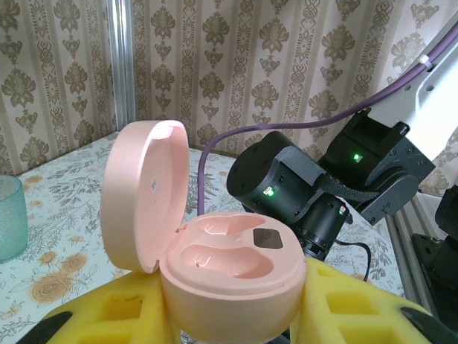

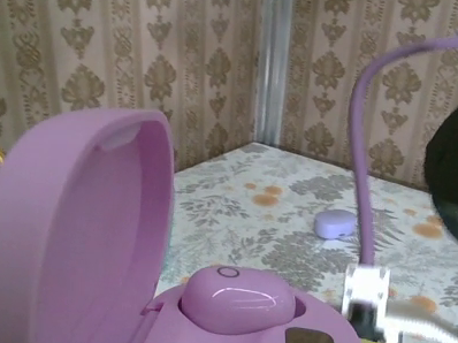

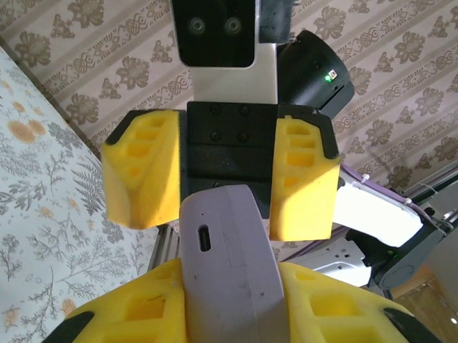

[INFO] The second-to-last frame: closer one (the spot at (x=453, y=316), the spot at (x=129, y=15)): spot at (x=453, y=316)
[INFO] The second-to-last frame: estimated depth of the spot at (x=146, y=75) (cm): 69.4
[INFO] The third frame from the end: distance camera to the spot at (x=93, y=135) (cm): 76.7
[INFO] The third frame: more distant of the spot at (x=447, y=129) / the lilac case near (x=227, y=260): spot at (x=447, y=129)
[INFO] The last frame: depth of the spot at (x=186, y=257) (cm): 7.6
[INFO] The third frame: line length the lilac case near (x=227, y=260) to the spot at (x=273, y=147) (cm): 9.9
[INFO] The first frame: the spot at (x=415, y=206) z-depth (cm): 60.7
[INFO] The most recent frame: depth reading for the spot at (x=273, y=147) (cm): 16.1
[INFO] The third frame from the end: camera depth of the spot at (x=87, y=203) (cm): 51.3
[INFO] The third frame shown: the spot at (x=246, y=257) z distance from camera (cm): 7.3
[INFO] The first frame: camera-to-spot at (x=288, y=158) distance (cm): 23.1
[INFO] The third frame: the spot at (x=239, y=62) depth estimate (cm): 15.0
